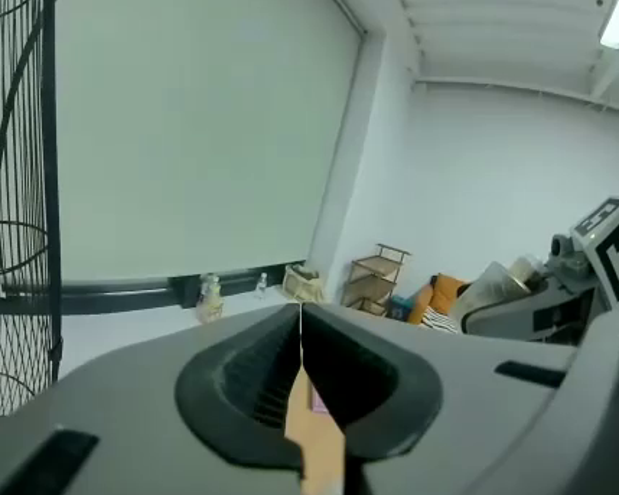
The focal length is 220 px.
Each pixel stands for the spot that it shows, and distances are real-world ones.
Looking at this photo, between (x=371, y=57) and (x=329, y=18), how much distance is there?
19.39 inches

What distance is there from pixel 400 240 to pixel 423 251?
0.906 feet

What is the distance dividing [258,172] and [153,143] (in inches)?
21.46

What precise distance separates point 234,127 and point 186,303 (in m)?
0.941

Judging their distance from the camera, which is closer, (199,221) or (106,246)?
(106,246)

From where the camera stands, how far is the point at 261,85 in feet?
2.876

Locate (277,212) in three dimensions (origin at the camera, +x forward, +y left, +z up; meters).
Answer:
(1.308, 0.194, 0.208)

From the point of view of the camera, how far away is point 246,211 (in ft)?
3.672

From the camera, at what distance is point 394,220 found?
234.6 centimetres

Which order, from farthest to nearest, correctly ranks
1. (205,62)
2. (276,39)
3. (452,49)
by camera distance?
(452,49), (276,39), (205,62)

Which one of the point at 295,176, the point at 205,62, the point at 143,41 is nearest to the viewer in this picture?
the point at 143,41

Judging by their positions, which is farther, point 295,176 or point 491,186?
point 491,186

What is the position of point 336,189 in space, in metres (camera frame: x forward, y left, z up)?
(1.587, -0.209, 0.429)

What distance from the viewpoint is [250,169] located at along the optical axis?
40.89 inches

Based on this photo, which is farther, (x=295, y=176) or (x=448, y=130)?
(x=448, y=130)

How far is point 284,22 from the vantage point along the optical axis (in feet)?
2.568

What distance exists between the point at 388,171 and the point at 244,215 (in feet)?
4.971

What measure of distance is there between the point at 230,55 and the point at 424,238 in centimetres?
232.4

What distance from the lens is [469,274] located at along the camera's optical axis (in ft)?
6.567

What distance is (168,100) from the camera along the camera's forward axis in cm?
60.9

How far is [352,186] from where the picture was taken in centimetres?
152.1

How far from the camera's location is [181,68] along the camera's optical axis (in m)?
0.581

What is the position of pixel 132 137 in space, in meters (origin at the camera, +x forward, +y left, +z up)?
(0.578, 0.642, 0.364)
